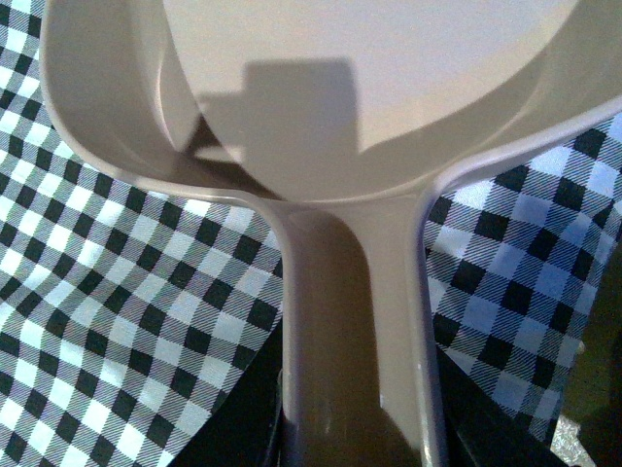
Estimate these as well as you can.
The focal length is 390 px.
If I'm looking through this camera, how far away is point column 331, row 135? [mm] I'd say 153 millimeters.
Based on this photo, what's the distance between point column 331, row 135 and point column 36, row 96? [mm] About 162 millimeters.
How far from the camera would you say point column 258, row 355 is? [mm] Depth: 79 millimeters.
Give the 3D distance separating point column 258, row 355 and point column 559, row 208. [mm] The distance is about 119 millimeters.
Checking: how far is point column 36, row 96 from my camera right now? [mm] Looks like 200 millimeters.
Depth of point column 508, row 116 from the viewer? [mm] Estimated at 137 millimeters.
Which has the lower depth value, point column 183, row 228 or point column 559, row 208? The closer one is point column 559, row 208.
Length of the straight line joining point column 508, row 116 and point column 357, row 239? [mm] 87 millimeters
